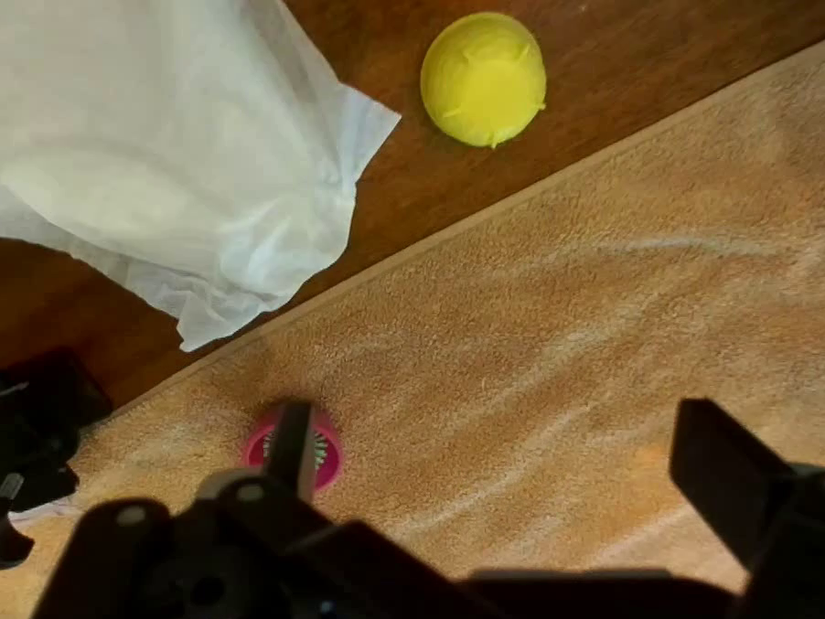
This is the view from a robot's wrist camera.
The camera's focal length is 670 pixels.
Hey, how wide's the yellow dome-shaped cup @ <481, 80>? 56 millimetres
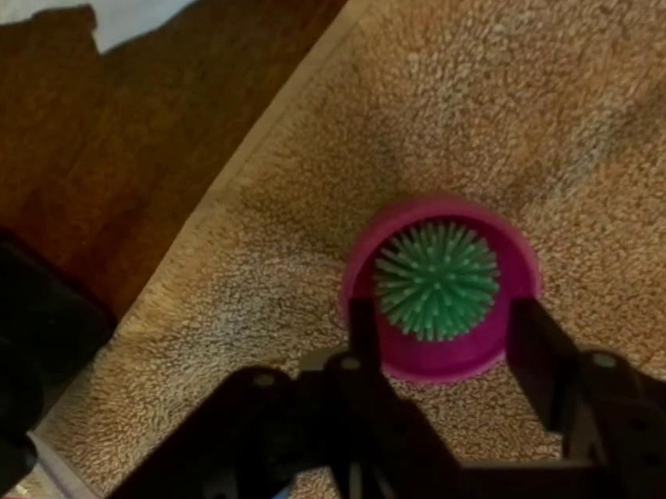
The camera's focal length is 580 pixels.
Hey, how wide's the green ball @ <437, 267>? 35 millimetres
